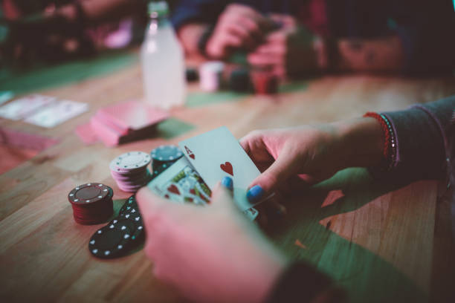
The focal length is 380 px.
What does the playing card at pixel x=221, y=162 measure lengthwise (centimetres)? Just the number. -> 8.2
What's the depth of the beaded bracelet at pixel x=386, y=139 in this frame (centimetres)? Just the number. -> 37.1
